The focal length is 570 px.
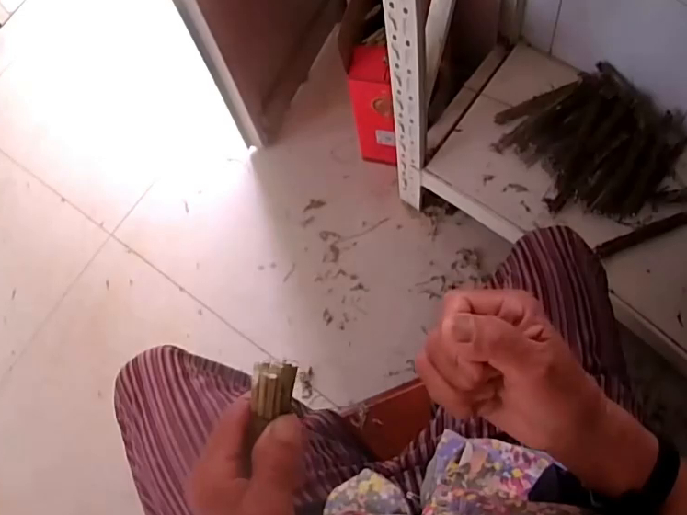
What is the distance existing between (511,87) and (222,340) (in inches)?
30.31

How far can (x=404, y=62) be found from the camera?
0.759 m

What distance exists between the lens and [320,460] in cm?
50.1

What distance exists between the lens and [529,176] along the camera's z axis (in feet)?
3.229

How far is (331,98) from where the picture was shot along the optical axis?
131.5 cm

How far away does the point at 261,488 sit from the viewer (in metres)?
0.279

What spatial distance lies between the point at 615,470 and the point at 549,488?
7.1 centimetres

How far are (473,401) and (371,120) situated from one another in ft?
2.772

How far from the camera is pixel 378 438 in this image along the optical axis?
570mm

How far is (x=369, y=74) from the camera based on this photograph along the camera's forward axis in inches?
39.29

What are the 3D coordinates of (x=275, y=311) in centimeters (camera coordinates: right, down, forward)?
(-13.4, 10.8, 111.3)

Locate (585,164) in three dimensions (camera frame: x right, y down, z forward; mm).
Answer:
(445, -180, 964)

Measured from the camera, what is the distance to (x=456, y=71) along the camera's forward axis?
45.75 inches

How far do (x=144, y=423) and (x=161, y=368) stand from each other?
0.070 meters

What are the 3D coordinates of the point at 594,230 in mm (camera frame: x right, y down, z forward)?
(448, -59, 938)

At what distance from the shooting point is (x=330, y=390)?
104.3 cm
